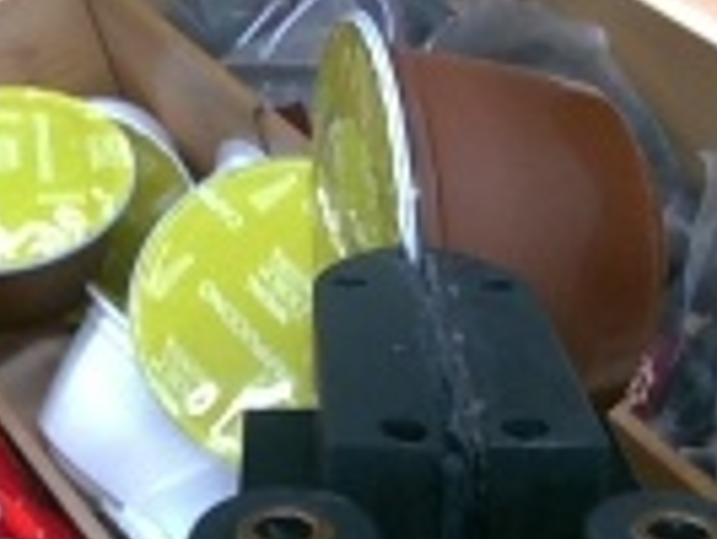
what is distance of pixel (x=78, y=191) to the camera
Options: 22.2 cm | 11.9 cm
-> 22.2 cm
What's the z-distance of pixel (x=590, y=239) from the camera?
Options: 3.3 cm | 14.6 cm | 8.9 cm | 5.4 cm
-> 14.6 cm
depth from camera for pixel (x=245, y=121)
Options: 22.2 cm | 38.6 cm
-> 22.2 cm
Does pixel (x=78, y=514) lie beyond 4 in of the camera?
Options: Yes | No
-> Yes
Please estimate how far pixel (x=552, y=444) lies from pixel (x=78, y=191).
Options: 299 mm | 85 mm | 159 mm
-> 159 mm
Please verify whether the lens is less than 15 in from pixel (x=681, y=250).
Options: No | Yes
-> Yes
